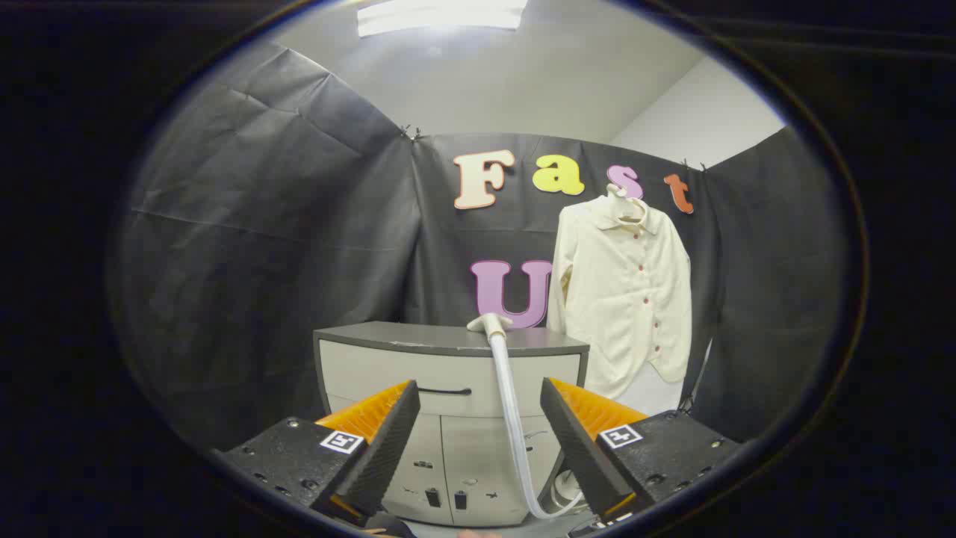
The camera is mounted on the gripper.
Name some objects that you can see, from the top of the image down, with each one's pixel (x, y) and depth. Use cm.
yellow letter a: [557, 172]; 97.3 cm
purple letter s: [625, 178]; 97.6 cm
purple letter U: [490, 274]; 94.6 cm
white button-up shirt: [620, 285]; 56.0 cm
gray white cabinet: [454, 381]; 39.4 cm

